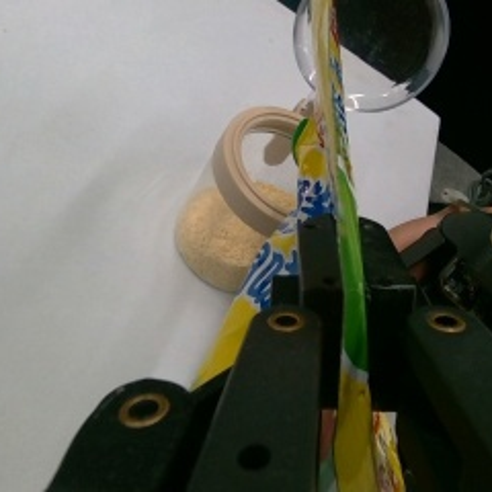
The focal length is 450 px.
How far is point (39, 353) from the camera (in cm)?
22.4
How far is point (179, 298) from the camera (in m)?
0.272
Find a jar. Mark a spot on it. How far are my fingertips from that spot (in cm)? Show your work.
Where the fingertips would meet: pixel (332, 254), depth: about 11.2 cm
Jar: pixel (240, 201), depth: about 21.9 cm
Ahead = object depth - fingertip depth = 21.9 - 11.2 = 10.7 cm
Right of the fingertips: about -3.6 cm
Down from the fingertips: about -2.4 cm
Distance = sqrt(ahead^2 + right^2 + down^2) = sqrt(10.7^2 + (-3.6)^2 + (-2.4)^2) = 11.5 cm
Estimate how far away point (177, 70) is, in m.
0.354
